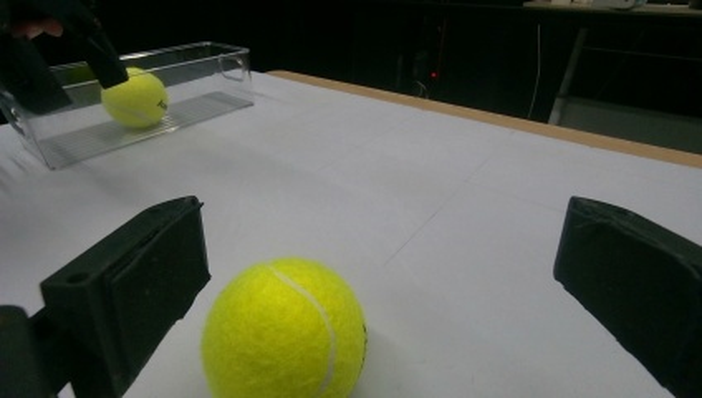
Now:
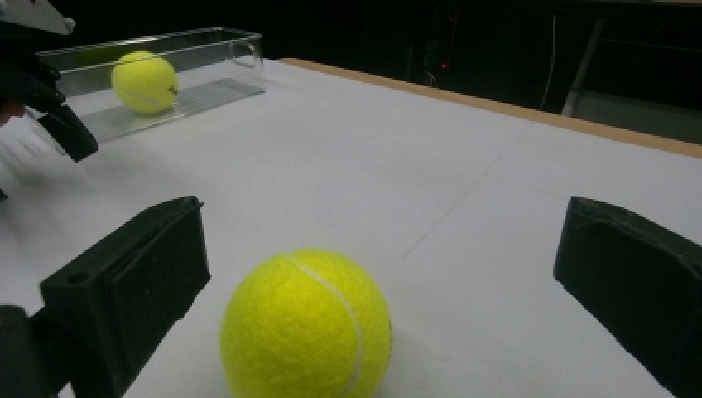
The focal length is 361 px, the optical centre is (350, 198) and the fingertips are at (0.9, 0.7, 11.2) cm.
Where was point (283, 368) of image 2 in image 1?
[259, 371]
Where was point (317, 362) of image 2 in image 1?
[291, 364]
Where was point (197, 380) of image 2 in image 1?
[182, 386]
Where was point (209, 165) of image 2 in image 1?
[197, 177]
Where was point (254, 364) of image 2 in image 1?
[232, 367]
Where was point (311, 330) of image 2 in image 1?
[286, 334]
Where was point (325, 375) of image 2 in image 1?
[299, 376]
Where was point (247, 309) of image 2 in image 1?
[226, 315]
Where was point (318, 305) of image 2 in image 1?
[293, 310]
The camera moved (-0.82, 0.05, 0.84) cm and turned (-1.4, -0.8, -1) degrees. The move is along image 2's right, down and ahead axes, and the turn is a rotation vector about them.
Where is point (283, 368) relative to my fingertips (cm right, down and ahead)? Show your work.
In image 1: (259, 371)
Lens distortion: small
Corrected for the turn = (259, 371) rotated by (1.4, 0.8, 1) degrees = (262, 358)
Parallax in x = 262 - 283 = -21 px
Pixels from centre = 262 - 350 = -88 px
Depth = (focal length * move right - pixels from centre * move ahead) / parallax = (361 * (-0.82) - (-88) * 0.84) / (-21) = (-296.02 - (-73.92)) / (-21) = -222.1 / (-21) = 10.6 cm
Right of the camera = (x - centre x) * depth / focal length = (283 - 350) * 10.6 / 361 = -2.0 cm
Down from the camera = (y - centre y) * depth / focal length = (368 - 198) * 10.6 / 361 = 5.0 cm
Offset = (right, down, depth) - fingertips = (-2.0, 5.0, 10.6) - (0.9, 0.7, 11.2) = (-2.9, 4.3, -0.6) cm
If I closed now, would that point be between the fingertips? no
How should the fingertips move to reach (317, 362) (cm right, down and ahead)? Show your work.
In image 1: (291, 364)
Lens distortion: small
Corrected for the turn = (291, 364) rotated by (1.4, 0.8, 1) degrees = (294, 352)
Parallax in x = 294 - 317 = -23 px
Pixels from centre = 294 - 350 = -56 px
Depth = (focal length * move right - pixels from centre * move ahead) / parallax = (361 * (-0.82) - (-56) * 0.84) / (-23) = (-296.02 - (-47.04)) / (-23) = -248.98 / (-23) = 10.8 cm
Right of the camera = (x - centre x) * depth / focal length = (317 - 350) * 10.8 / 361 = -1.0 cm
Down from the camera = (y - centre y) * depth / focal length = (362 - 198) * 10.8 / 361 = 4.9 cm
Offset = (right, down, depth) - fingertips = (-1.0, 4.9, 10.8) - (0.9, 0.7, 11.2) = (-1.9, 4.2, -0.4) cm
If I closed now, would that point be between the fingertips? no
